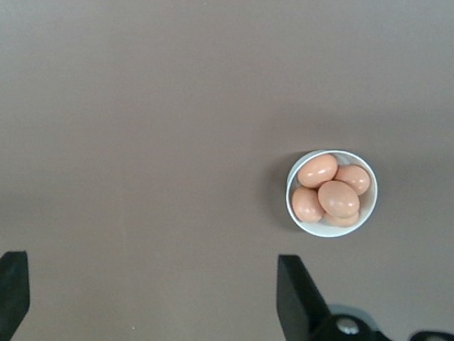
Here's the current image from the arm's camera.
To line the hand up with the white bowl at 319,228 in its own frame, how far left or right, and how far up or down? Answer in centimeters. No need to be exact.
Right by 19 cm, down by 14 cm.
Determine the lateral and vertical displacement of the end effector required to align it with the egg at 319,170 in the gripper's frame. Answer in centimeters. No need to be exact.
Right by 19 cm, down by 6 cm.
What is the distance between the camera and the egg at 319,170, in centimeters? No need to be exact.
54 cm.
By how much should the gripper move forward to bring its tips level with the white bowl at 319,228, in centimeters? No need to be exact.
37 cm.
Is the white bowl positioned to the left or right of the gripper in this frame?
Right.
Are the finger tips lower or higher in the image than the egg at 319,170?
Lower.
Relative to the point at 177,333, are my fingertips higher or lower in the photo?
Higher.
